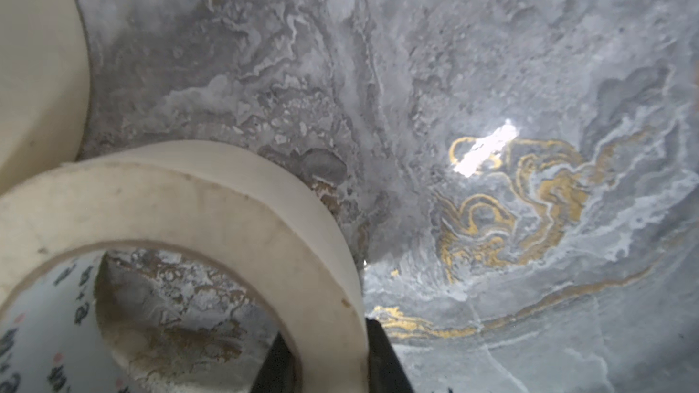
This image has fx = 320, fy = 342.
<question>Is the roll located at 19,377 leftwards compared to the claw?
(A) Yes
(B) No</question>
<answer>(A)</answer>
